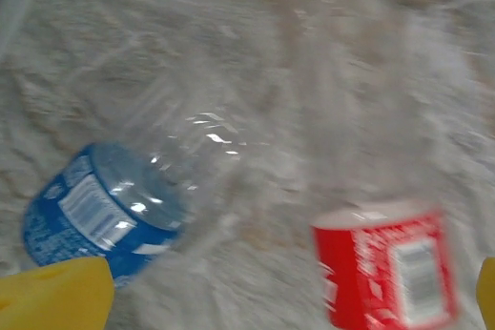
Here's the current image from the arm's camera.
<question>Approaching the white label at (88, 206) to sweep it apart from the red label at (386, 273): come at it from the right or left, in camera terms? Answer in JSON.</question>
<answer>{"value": "right"}</answer>
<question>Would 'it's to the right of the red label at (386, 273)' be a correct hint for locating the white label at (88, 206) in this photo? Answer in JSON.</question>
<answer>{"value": "no"}</answer>
